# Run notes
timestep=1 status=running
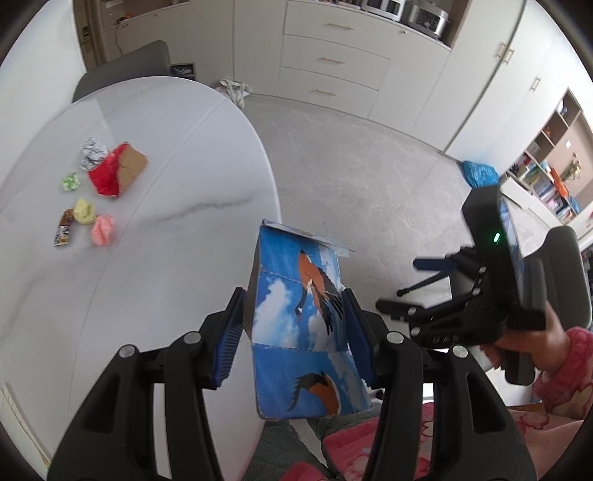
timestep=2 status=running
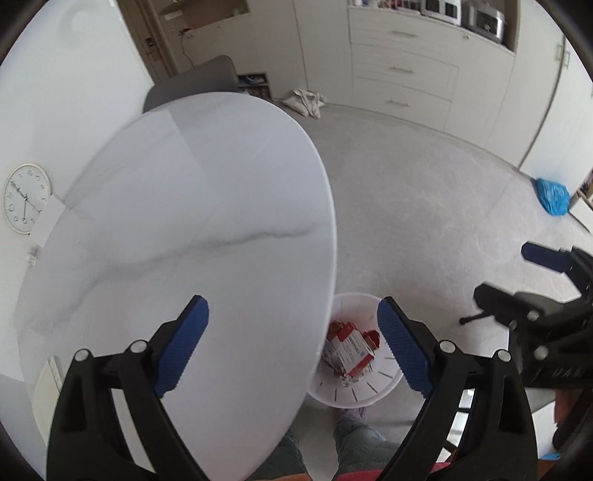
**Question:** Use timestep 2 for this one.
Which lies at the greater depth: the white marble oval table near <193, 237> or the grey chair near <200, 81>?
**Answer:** The more distant is the grey chair.

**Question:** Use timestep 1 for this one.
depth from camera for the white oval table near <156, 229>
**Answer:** Close to 252mm.

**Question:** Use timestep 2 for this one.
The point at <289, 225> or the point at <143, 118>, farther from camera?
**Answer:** The point at <143, 118> is further away.

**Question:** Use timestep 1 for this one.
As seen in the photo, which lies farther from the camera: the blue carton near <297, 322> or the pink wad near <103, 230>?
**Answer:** I'd go with the pink wad.

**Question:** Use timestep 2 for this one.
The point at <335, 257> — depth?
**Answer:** Its depth is about 276mm.

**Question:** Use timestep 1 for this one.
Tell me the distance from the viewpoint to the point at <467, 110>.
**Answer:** Somewhere near 1193mm.

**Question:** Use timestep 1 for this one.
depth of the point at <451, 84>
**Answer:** I'd say 1084mm.

